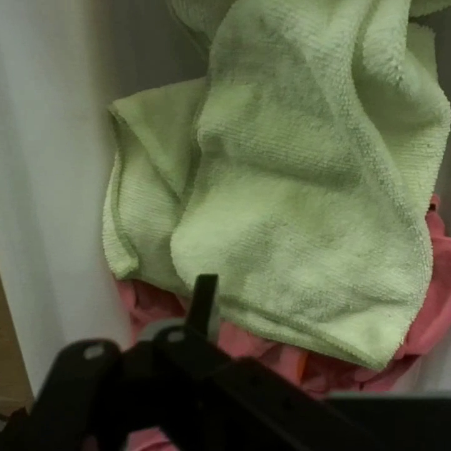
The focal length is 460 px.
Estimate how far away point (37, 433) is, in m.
0.08
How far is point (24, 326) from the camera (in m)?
0.26
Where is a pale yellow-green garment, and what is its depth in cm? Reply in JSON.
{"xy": [305, 157], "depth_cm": 24.4}
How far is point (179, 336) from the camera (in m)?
0.11
